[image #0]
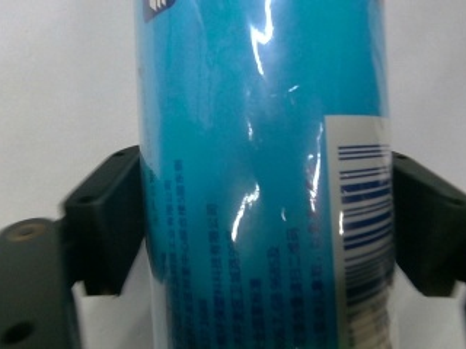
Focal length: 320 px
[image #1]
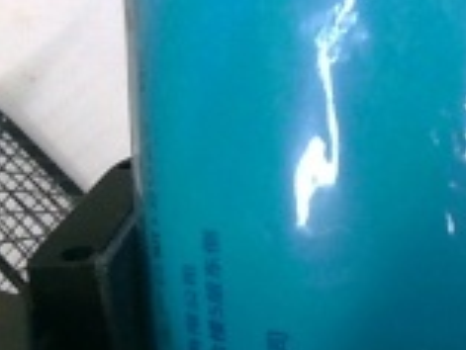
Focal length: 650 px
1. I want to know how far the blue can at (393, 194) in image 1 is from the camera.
About 0.06 metres.
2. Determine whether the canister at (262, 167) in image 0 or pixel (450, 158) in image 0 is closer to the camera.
The canister at (262, 167) in image 0 sits closer.
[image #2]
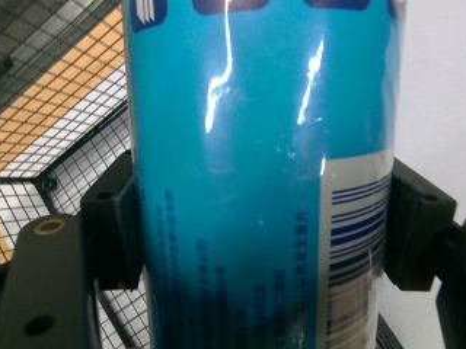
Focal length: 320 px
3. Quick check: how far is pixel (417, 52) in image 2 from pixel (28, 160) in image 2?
Around 0.36 metres.
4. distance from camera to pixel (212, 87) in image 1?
It's about 0.07 metres away.
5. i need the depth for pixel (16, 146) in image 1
Its depth is about 0.33 metres.
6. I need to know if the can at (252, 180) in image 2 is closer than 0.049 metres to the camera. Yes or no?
No
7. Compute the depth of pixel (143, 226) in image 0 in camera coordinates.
About 0.09 metres.
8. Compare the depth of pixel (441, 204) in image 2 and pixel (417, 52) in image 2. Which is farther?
Pixel (417, 52) in image 2 is further.
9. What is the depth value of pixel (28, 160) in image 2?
Around 0.31 metres.
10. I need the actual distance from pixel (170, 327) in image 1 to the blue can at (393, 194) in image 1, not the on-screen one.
Close to 0.03 metres.
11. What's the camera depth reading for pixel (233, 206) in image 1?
Pixel (233, 206) in image 1 sits about 0.07 metres away.
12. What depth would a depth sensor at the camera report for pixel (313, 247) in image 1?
Looks like 0.06 metres.
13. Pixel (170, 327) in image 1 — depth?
Roughly 0.08 metres from the viewpoint.
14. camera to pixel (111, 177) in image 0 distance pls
0.08 metres from the camera.
